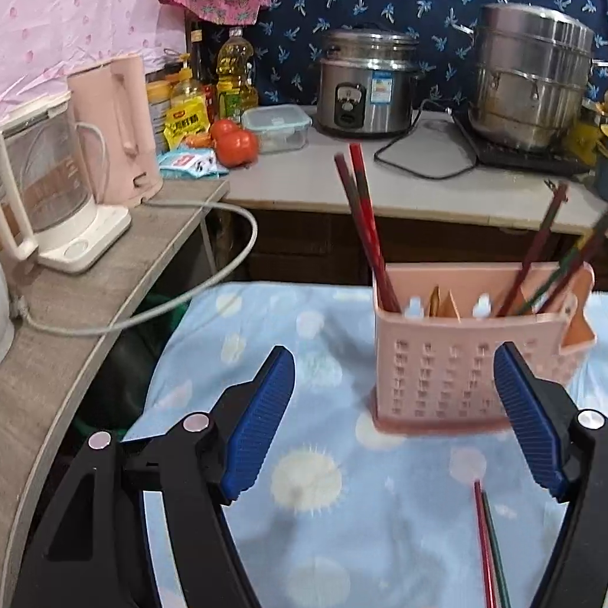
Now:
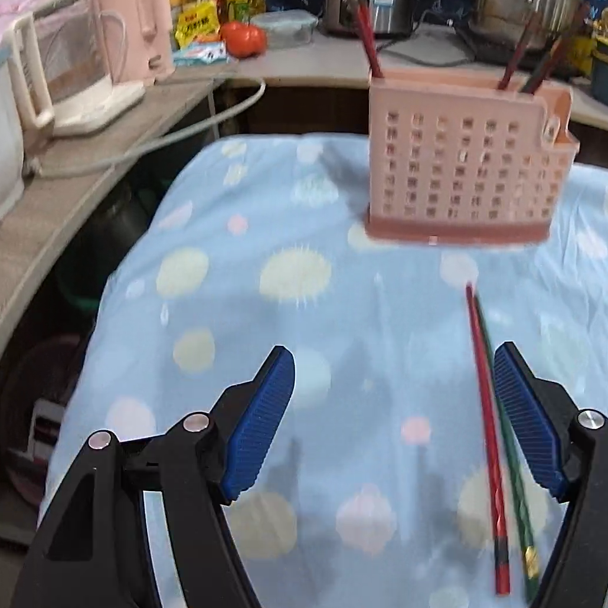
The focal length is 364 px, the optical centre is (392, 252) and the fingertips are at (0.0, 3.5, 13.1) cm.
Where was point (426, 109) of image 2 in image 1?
[438, 339]
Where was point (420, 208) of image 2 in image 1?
[430, 411]
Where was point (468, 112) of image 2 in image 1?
[483, 339]
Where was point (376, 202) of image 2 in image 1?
[385, 405]
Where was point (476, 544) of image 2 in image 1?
out of view
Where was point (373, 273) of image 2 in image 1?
[384, 477]
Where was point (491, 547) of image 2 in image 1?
out of view
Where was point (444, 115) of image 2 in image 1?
[457, 343]
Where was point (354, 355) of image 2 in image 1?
[369, 559]
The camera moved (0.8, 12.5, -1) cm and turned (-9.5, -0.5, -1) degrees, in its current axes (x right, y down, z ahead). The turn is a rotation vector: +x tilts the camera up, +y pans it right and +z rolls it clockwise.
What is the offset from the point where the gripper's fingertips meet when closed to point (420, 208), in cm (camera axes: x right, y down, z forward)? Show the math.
In image 1: (430, 411)
Lens distortion: too large to triangulate
Estimated depth ≈ 31.4 cm
Right of the camera = (x - centre x) * depth / focal length = (420 - 392) * 31.4 / 364 = 2.4 cm
Down from the camera = (y - centre y) * depth / focal length = (208 - 252) * 31.4 / 364 = -3.8 cm
Offset = (right, down, depth) - fingertips = (2.4, -3.8, 31.4) - (0.0, 3.5, 13.1) = (2.4, -7.3, 18.3) cm
Would the fingertips close on that exact spot? no
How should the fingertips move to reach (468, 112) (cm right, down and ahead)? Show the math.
In image 1: (483, 339)
Lens distortion: too large to triangulate
Estimated depth ≈ 25.4 cm
Right of the camera ≈ 5.7 cm
Down from the camera ≈ -10.5 cm
Offset = (right, down, depth) - fingertips = (5.7, -10.5, 25.4) - (0.0, 3.5, 13.1) = (5.7, -14.0, 12.3) cm
Would the fingertips close on that exact spot? no
